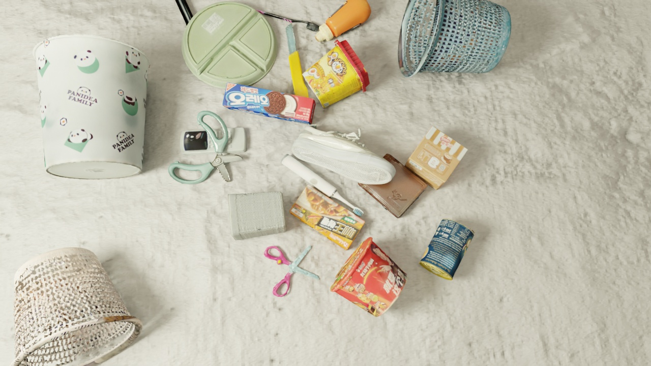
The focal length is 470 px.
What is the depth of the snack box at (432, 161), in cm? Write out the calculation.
Opposite edges: (451, 137), (422, 179)
True size across the line of sight ≈ 11.2 cm
Apparent size = √((451 - 422)² + (179 - 137)²) = 51 px
Depth = focal length × true size / apparent size = 470 × 11.2 / 51 = 103.2 cm
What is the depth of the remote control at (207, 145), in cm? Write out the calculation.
Opposite edges: (179, 142), (246, 140)
True size across the line of sight ≈ 15.4 cm
Apparent size = √((246 - 179)² + (142 - 140)²) = 67 px
Depth = focal length × true size / apparent size = 470 × 15.4 / 67 = 108.0 cm
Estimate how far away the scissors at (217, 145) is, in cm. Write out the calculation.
Opposite edges: (217, 114), (179, 182)
True size across the line of sight ≈ 17.6 cm
Apparent size = √((217 - 179)² + (182 - 114)²) = 78 px
Depth = focal length × true size / apparent size = 470 × 17.6 / 78 = 106.1 cm
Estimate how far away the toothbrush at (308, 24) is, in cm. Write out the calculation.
Opposite edges: (258, 10), (318, 30)
True size across the line of sight ≈ 15.8 cm
Apparent size = √((318 - 258)² + (30 - 10)²) = 63 px
Depth = focal length × true size / apparent size = 470 × 15.8 / 63 = 117.9 cm
